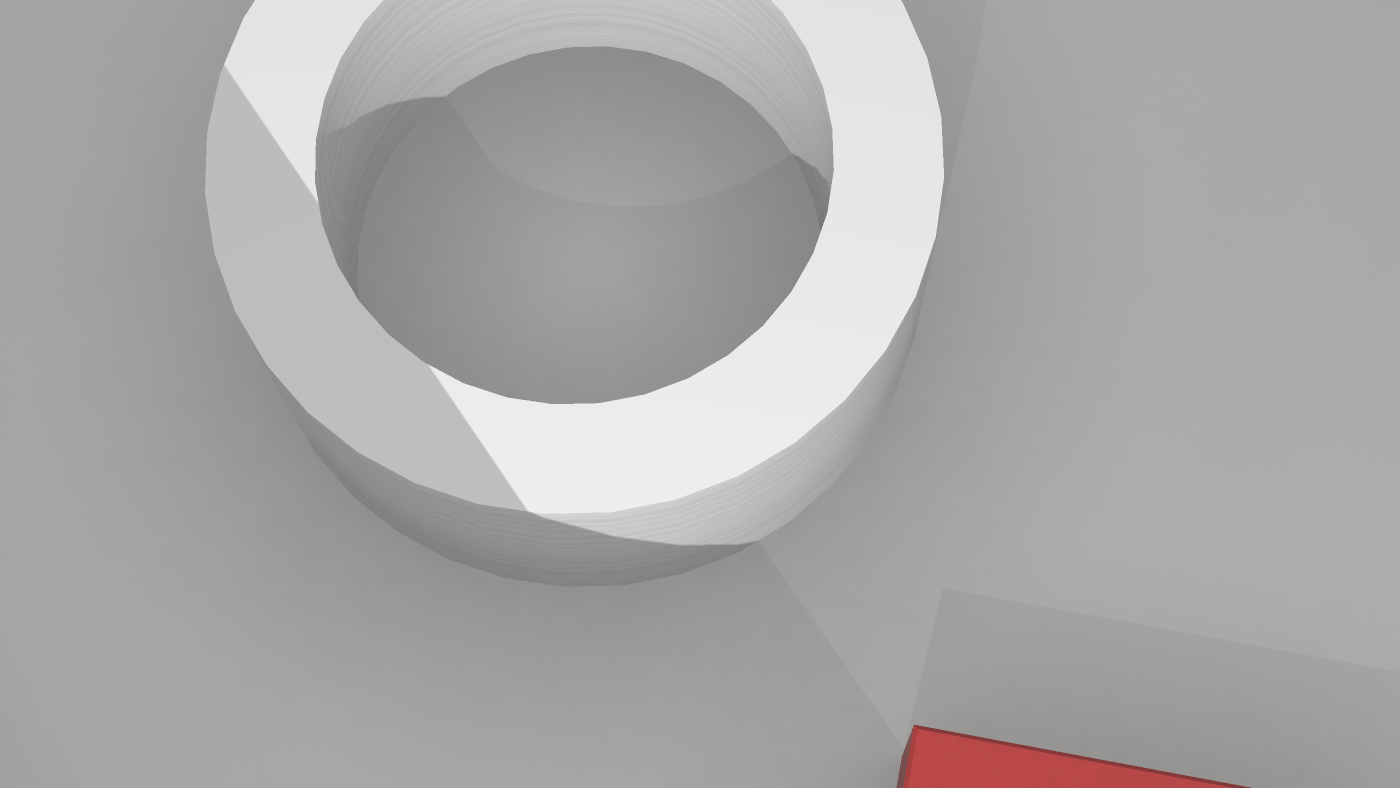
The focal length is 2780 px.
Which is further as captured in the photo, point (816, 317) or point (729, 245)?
point (729, 245)

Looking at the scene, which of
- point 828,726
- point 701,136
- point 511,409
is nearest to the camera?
point 511,409

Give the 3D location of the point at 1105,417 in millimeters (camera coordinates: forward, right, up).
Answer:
(445, 65, -4)

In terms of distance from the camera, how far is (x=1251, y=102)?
46.0cm

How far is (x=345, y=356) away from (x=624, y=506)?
46 millimetres

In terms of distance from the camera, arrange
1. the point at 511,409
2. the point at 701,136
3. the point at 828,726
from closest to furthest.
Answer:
the point at 511,409 < the point at 828,726 < the point at 701,136

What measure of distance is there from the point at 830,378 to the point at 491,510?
52mm

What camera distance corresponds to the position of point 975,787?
397 mm

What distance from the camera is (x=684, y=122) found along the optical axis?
0.460 metres

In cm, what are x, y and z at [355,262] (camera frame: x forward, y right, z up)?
(45.0, -5.6, 2.1)

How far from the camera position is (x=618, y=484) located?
39.3 cm

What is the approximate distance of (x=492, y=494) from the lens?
39.3cm

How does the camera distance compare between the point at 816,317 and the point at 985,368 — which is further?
the point at 985,368

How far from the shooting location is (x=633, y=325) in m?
0.450

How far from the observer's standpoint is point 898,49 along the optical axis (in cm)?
41.1

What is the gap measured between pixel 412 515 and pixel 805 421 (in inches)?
2.55

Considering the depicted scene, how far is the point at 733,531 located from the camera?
1.392 ft

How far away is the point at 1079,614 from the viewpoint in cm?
43.6

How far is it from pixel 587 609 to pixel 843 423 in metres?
0.056

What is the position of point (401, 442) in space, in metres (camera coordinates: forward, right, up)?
(0.395, -0.042, -0.007)

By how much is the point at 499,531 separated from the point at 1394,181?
0.161 m

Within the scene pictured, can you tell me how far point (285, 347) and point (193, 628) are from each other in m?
0.061
